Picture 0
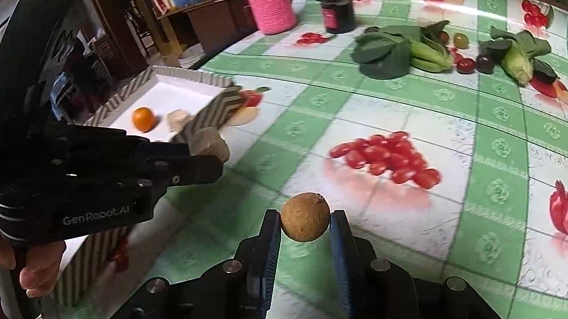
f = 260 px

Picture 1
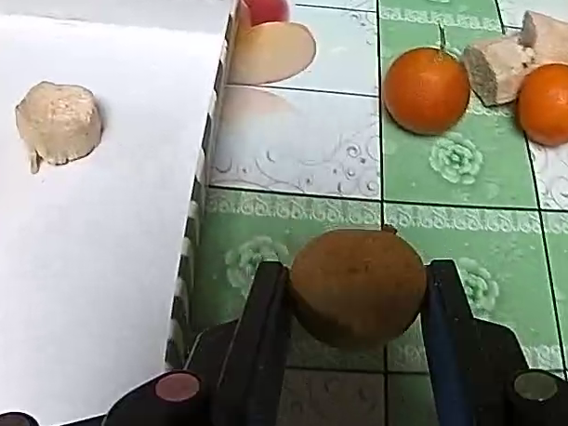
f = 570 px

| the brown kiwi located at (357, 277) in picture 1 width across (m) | 0.027 |
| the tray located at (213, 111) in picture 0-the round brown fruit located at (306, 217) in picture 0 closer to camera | round brown fruit |
